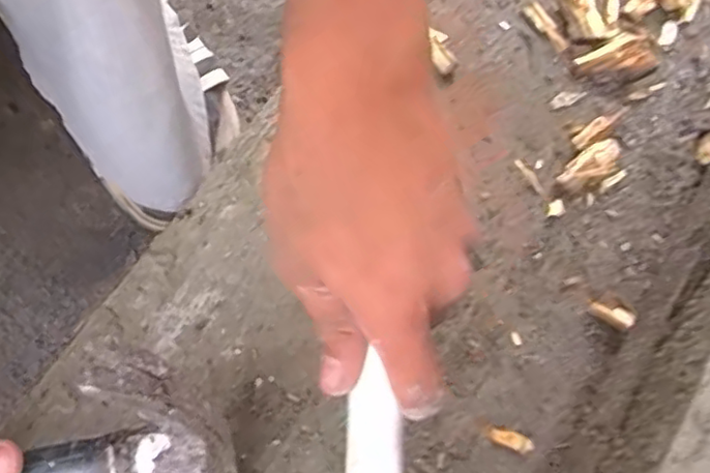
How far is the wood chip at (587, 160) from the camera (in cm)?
41.4
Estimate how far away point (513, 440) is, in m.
0.354
